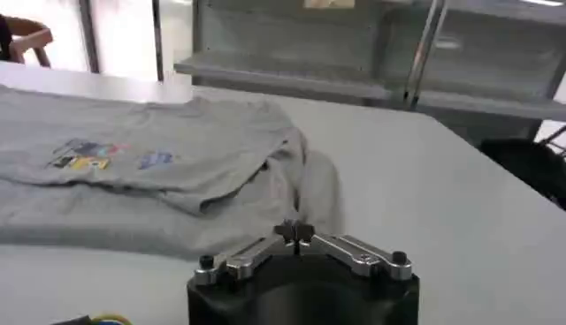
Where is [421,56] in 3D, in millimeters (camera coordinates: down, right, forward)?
(-406, 488, 1052)

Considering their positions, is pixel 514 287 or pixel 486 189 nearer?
pixel 514 287

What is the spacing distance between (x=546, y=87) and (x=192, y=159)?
1.984m

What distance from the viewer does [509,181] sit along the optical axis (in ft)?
1.451

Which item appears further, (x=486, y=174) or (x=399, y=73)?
(x=399, y=73)

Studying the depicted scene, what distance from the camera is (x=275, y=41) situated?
1483mm

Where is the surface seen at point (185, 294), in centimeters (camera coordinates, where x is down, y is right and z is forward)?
(8.8, -7.0, 20.3)

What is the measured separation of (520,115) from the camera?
128.2 centimetres

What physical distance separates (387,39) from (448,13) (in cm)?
30.7

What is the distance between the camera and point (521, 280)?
25.8 centimetres

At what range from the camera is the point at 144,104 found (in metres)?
0.529

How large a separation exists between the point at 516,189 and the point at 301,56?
4.196 ft

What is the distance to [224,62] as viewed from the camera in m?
1.302

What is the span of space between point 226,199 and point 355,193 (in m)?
0.156

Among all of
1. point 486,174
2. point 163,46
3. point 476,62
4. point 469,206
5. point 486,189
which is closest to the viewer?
point 469,206

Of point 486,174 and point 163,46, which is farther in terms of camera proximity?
point 163,46

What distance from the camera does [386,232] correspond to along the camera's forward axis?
295mm

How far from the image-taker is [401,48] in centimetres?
138.4

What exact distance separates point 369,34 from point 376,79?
243 millimetres

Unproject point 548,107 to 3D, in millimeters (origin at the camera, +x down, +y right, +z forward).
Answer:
(-285, 1225, 1353)

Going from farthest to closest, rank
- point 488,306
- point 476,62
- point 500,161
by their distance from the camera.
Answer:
point 476,62
point 500,161
point 488,306

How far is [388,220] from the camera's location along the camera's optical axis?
315mm

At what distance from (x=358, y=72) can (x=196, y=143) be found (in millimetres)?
1257
